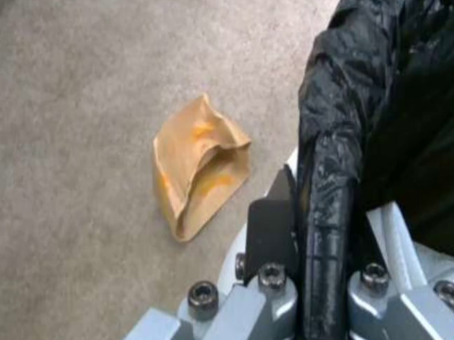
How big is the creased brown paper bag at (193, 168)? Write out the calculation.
Physical span ~ 13.3 cm
Edge pixels: (157, 132), (225, 200)
Apparent span = sqrt((225 - 157)**2 + (200 - 132)**2) = 96 px
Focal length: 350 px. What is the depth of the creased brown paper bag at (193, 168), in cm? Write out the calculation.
Distance from the camera = focal length * physical span / apparent span = 350 * 13.3 / 96 = 48.5 cm
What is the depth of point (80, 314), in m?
0.437
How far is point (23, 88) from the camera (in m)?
0.561
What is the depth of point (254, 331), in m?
0.079
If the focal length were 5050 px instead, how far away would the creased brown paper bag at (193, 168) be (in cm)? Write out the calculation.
Distance from the camera = focal length * physical span / apparent span = 5050 * 13.3 / 96 = 699.6 cm
